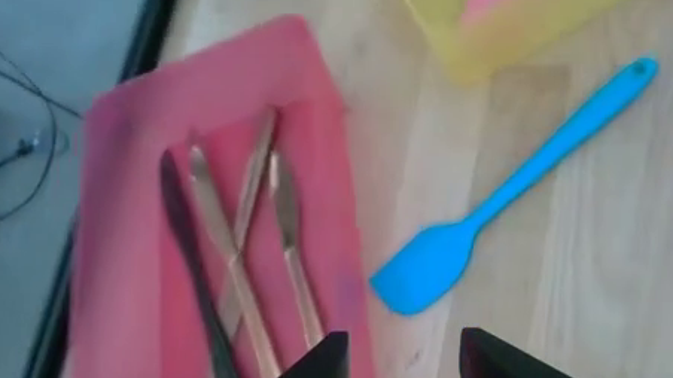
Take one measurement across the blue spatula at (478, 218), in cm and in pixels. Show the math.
True size ~ 20.6 cm
Endpoints: (386, 306), (647, 58)
Size in the image = sqrt((647 - 386)**2 + (306 - 58)**2) = 360 px
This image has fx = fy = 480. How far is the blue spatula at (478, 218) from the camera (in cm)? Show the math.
Distance = focal length * true size / size in the image = 480 * 20.6 / 360 = 27.5 cm
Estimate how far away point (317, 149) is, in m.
0.337
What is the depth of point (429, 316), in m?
0.289
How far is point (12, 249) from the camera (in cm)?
179.6
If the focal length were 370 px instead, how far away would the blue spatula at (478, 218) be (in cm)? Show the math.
Distance = focal length * true size / size in the image = 370 * 20.6 / 360 = 21.2 cm
